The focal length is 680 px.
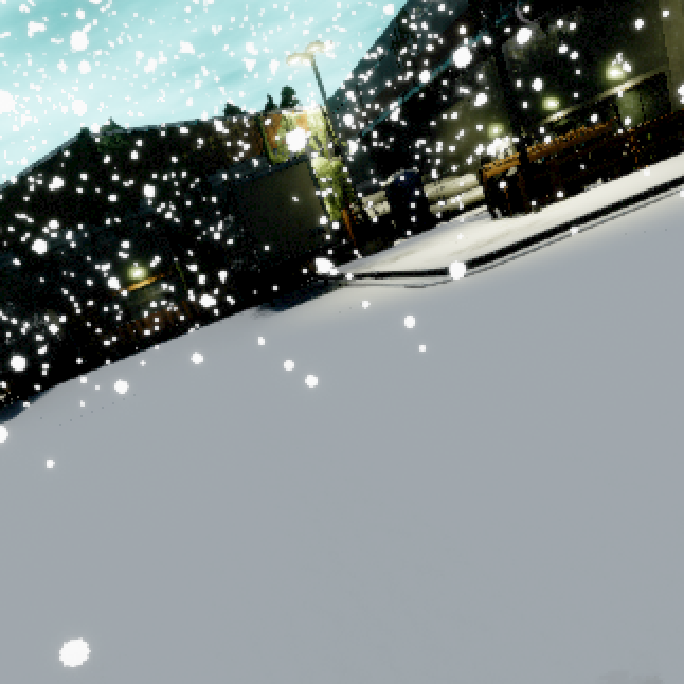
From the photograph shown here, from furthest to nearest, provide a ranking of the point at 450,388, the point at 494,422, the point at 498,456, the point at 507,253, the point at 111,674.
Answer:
1. the point at 507,253
2. the point at 450,388
3. the point at 494,422
4. the point at 498,456
5. the point at 111,674

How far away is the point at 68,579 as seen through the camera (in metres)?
5.69

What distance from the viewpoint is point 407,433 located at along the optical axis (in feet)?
20.9

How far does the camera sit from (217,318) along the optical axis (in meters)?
37.8

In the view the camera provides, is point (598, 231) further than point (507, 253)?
No

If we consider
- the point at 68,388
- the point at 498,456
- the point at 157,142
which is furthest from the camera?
the point at 157,142

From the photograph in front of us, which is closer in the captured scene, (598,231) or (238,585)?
(238,585)

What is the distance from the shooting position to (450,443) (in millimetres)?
5692

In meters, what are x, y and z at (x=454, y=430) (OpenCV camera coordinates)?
(0.99, 0.81, 5.97)

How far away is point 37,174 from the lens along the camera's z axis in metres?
35.3

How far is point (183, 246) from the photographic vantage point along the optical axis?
3689 cm

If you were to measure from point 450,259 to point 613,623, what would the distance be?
1465 centimetres

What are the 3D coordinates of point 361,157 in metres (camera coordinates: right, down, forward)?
(1.46, -14.41, 59.15)

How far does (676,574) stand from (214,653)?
2.48 metres

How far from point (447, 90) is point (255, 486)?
3711 centimetres

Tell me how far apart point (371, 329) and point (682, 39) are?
54.1 ft

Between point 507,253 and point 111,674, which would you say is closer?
point 111,674

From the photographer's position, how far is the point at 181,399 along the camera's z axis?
1311cm

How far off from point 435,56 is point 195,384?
3131cm

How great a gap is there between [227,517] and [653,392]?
363cm

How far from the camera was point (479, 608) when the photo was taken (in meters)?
3.27

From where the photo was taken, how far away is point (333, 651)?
3319 mm

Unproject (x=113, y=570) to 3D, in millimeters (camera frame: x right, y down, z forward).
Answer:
(-1975, 1973, 5524)
